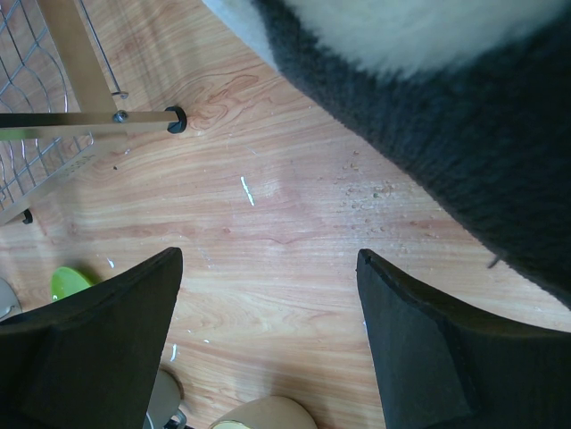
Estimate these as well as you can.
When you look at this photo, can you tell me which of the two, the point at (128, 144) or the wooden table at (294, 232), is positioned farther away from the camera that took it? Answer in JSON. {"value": "point at (128, 144)"}
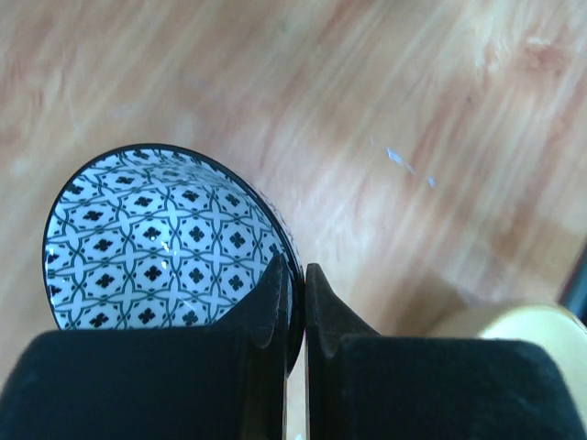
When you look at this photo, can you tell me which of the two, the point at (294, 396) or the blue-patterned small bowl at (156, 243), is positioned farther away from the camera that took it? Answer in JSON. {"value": "blue-patterned small bowl at (156, 243)"}
